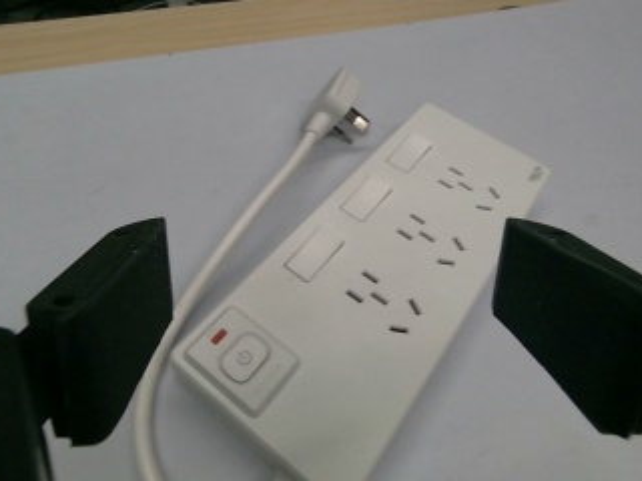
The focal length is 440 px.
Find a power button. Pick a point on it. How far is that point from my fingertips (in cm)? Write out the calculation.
Where the fingertips would meet: at (344, 265), depth ≈ 11.2 cm
Power button: at (247, 355), depth ≈ 16.8 cm
Forward = object depth − fingertip depth = 16.8 − 11.2 = 5.6 cm
Right of the fingertips ≈ -3.2 cm
Down from the fingertips ≈ 3.8 cm
Distance = √(forward² + right² + down²) = √(5.6² + (-3.2)² + 3.8²) = 7.5 cm
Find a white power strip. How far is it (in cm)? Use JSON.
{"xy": [311, 355], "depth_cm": 17.2}
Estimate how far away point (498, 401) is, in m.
0.193
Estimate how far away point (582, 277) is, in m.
0.080
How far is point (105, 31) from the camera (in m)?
0.358
